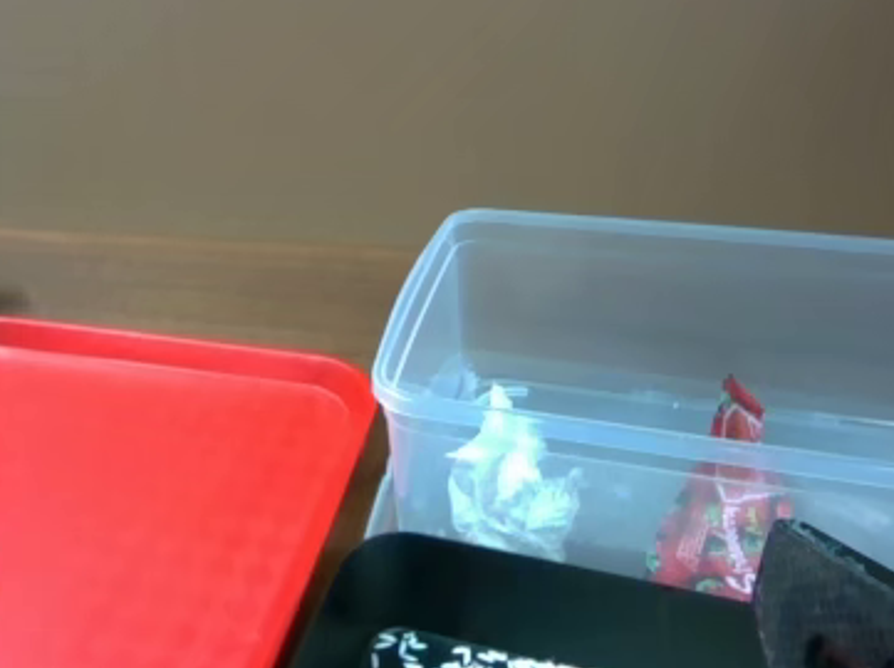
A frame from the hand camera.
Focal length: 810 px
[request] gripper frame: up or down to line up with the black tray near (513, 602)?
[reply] down
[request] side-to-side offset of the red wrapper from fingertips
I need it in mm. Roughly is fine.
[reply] 113 right
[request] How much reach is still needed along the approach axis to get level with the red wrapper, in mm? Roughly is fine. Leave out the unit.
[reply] 135
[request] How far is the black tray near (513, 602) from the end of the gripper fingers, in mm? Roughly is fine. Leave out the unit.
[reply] 222
